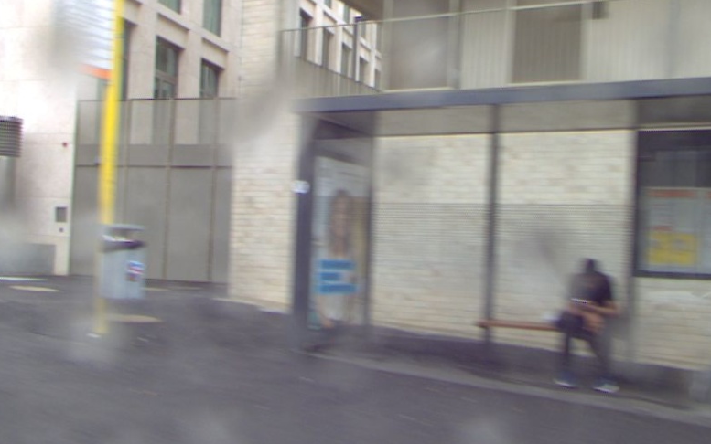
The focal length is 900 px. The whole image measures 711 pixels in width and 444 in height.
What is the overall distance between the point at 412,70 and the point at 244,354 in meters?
5.38

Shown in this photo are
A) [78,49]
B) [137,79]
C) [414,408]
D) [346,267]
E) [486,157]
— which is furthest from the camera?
[137,79]

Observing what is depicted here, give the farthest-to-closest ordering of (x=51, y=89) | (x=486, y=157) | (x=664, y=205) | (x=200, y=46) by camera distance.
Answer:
(x=200, y=46)
(x=51, y=89)
(x=486, y=157)
(x=664, y=205)

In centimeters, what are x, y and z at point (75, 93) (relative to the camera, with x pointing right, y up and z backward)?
(-663, 292, -2123)

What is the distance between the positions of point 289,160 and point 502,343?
13.2 ft

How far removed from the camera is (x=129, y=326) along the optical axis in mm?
9259

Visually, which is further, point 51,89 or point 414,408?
point 51,89

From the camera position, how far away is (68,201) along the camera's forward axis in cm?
2114

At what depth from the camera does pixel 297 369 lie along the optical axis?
8.00 m

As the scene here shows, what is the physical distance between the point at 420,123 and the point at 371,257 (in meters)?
1.76

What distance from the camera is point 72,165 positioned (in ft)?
69.5

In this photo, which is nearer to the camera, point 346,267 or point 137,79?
point 346,267

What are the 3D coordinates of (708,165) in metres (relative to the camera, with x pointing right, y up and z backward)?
(3.38, 0.52, -8.80)

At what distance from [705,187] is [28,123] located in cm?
1707

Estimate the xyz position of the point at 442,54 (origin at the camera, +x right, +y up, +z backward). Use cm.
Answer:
(115, 216, -1215)

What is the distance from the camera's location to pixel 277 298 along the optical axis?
1306 centimetres

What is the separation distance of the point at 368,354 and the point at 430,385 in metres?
1.82

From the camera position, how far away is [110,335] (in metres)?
8.72

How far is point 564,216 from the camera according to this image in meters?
9.46

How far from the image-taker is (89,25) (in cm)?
845

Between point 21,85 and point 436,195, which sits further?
point 21,85

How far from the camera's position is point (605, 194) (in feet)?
36.3

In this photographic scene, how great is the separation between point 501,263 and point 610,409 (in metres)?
4.33
